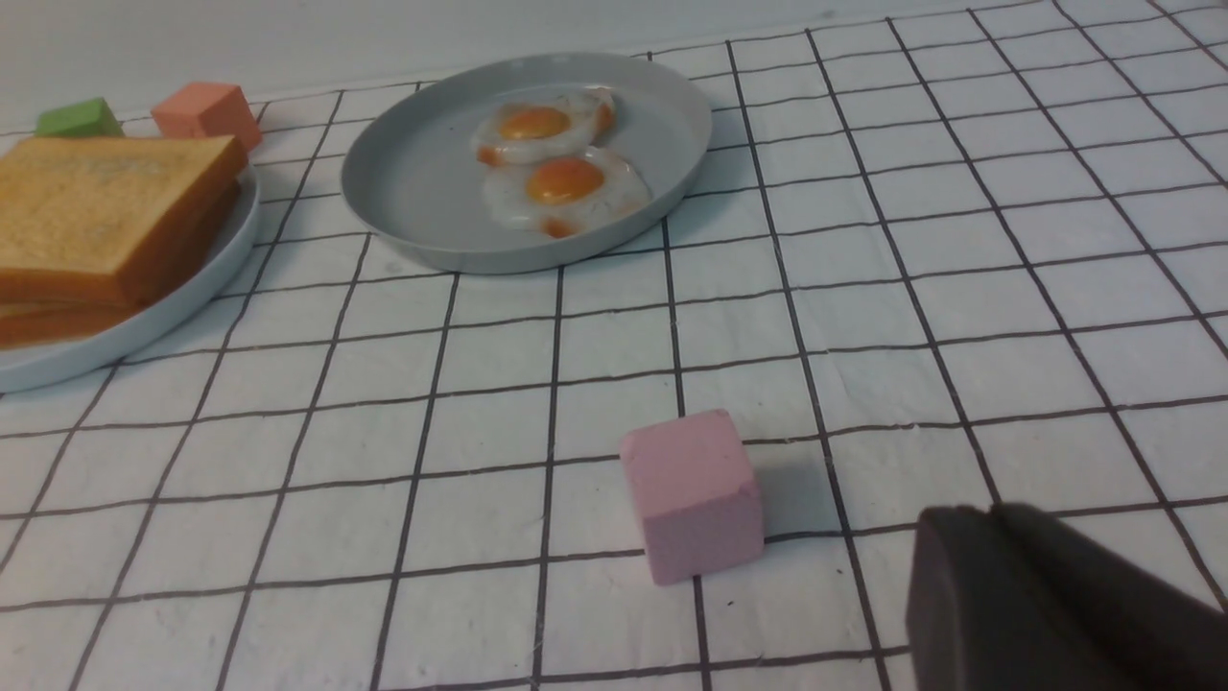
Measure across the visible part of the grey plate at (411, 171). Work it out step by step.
True size ≈ 18.5 cm
Edge pixels: (344, 197), (710, 131)
Size in the image = √((710 − 344)² + (197 − 131)²) = 372 px
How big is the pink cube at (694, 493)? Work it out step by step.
True size ≈ 4.8 cm
Edge pixels: (675, 419), (715, 570)
Size in the image = √((715 − 675)² + (570 − 419)²) = 156 px
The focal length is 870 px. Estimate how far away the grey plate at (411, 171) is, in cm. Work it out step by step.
Depth = focal length × true size ÷ size in the image = 870 × 18.5 ÷ 372 = 43.3 cm
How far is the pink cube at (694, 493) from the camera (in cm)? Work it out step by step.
Depth = focal length × true size ÷ size in the image = 870 × 4.8 ÷ 156 = 26.8 cm
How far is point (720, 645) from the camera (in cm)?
25.2
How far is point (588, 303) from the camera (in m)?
0.372
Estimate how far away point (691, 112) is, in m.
0.461
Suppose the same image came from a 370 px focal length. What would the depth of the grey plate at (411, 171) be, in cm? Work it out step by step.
Depth = focal length × true size ÷ size in the image = 370 × 18.5 ÷ 372 = 18.4 cm
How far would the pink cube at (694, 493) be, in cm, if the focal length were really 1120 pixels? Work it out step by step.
Depth = focal length × true size ÷ size in the image = 1120 × 4.8 ÷ 156 = 34.5 cm
